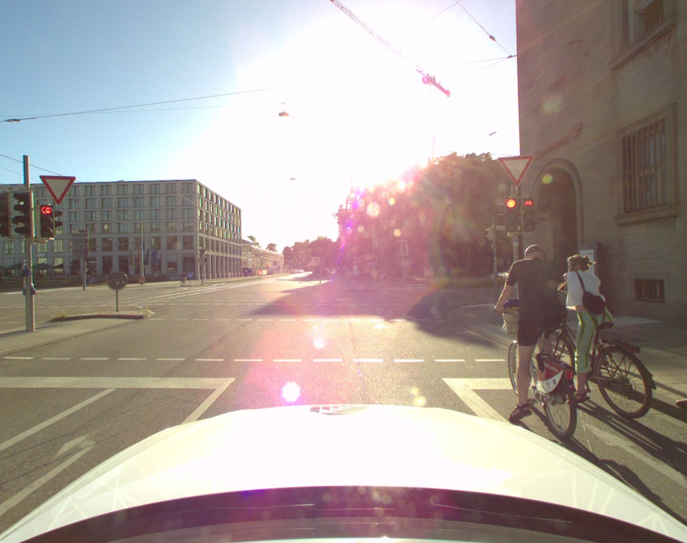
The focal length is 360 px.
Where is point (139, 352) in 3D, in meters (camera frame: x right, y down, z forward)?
(-3.95, 1.54, 6.80)

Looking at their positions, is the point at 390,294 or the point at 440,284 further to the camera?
the point at 440,284

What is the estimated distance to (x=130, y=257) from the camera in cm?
7533

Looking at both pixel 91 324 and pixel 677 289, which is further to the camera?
pixel 91 324

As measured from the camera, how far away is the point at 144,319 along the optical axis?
1140 cm

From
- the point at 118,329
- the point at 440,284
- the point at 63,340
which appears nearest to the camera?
the point at 63,340

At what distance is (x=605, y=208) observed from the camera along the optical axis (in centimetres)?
1018

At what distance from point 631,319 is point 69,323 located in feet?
49.0

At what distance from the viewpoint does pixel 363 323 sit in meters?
10.6

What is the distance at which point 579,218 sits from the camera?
1117 centimetres

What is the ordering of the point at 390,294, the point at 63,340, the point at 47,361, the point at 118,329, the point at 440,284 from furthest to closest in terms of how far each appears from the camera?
the point at 440,284 > the point at 390,294 > the point at 118,329 > the point at 63,340 > the point at 47,361

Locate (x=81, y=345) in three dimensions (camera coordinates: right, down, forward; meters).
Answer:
(-5.53, 1.54, 7.38)

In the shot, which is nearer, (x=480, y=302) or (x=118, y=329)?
(x=118, y=329)

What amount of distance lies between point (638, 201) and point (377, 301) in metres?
10.6

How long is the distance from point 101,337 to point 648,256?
517 inches

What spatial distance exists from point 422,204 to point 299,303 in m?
37.1

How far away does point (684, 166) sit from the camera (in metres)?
7.86

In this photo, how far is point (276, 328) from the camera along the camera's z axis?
31.9 feet

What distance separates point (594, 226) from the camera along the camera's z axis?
417 inches

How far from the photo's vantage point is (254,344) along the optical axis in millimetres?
7619

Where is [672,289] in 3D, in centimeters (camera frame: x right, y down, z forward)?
(731, 39, 822)

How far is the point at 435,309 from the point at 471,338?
5.71m

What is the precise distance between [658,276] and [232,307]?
13862 millimetres
